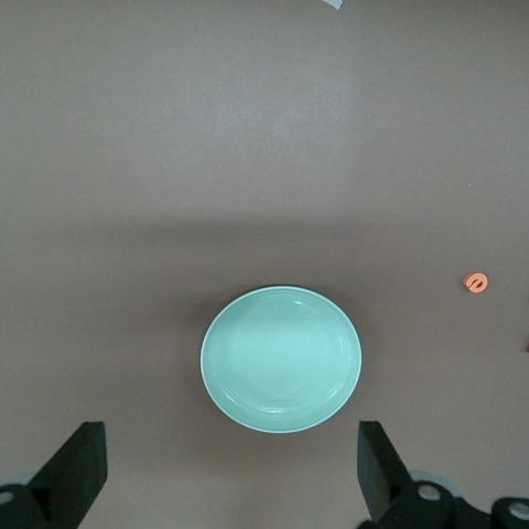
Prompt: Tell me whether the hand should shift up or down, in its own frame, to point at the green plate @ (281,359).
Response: Down.

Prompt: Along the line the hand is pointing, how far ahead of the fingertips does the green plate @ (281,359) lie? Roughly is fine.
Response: About 37 centimetres.

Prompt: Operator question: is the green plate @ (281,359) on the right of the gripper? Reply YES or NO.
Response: YES.

